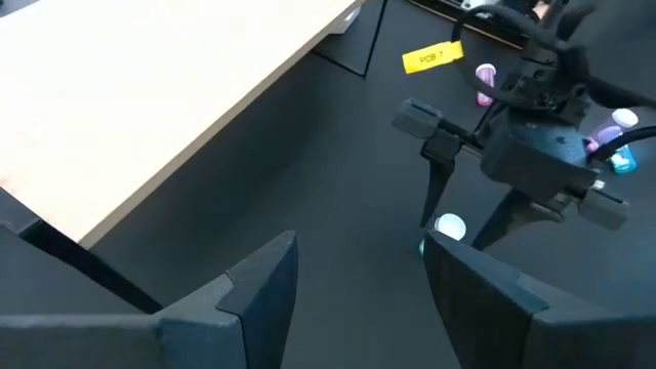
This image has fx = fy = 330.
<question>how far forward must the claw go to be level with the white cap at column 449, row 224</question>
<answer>18cm more.</answer>
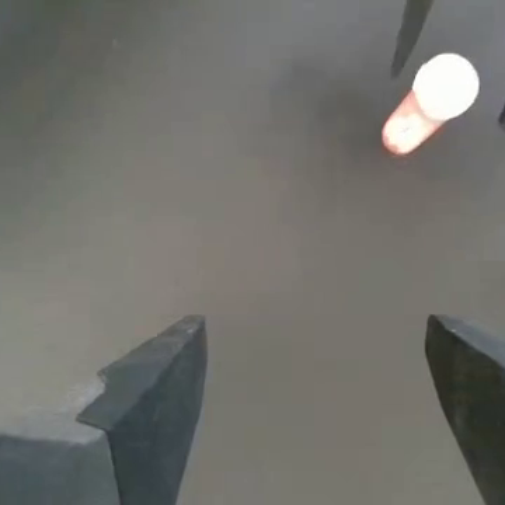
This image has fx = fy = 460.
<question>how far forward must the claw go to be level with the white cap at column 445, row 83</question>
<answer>12cm more.</answer>
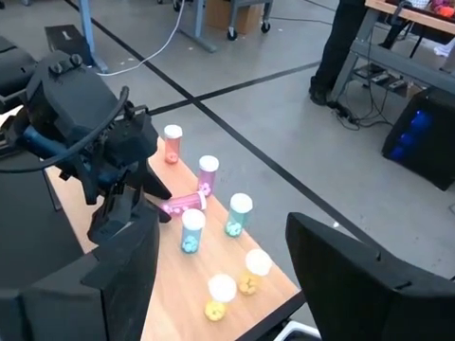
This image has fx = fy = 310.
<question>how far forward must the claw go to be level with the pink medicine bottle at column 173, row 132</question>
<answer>36cm more.</answer>
